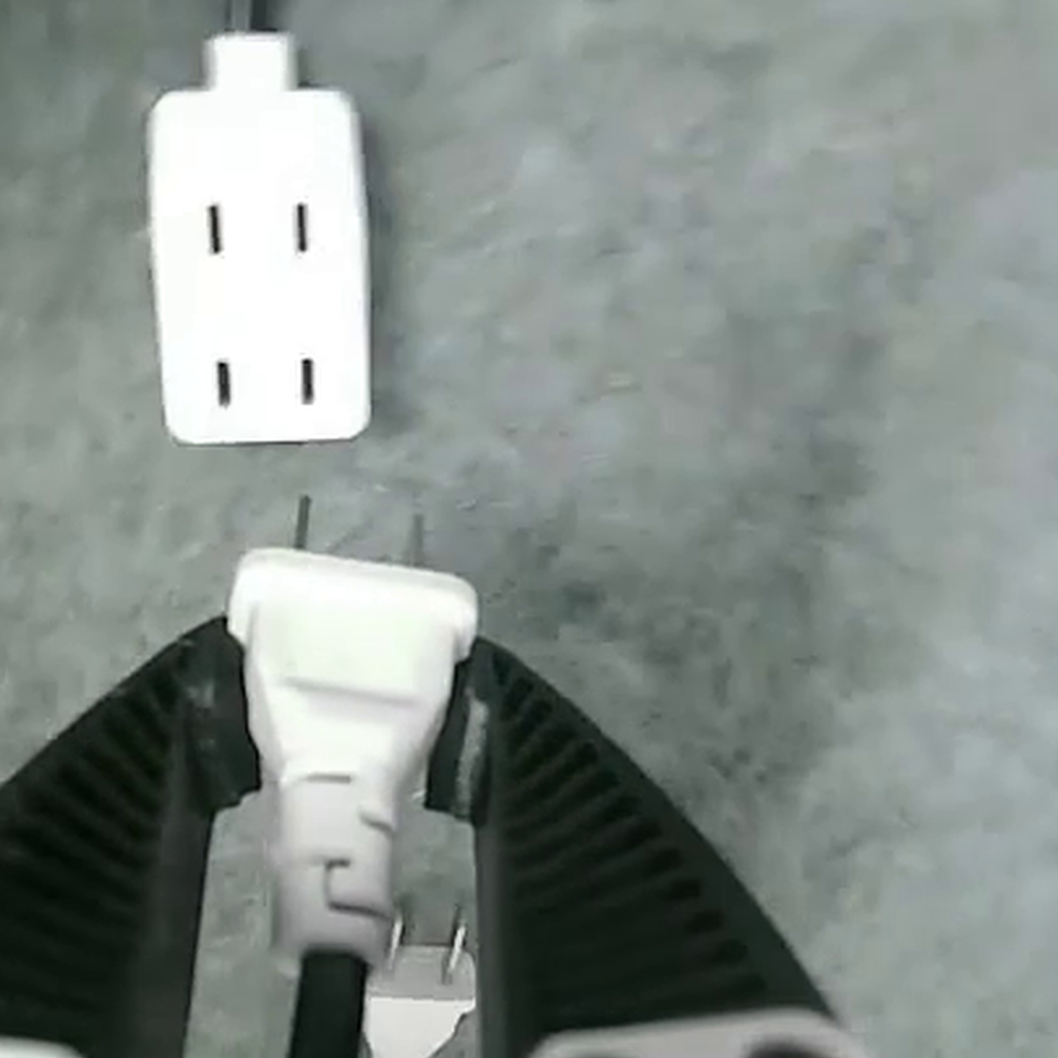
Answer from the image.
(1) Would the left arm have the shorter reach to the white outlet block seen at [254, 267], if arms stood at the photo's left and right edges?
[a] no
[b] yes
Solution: b
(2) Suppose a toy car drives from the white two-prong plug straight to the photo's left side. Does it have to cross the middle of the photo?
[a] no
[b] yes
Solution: a
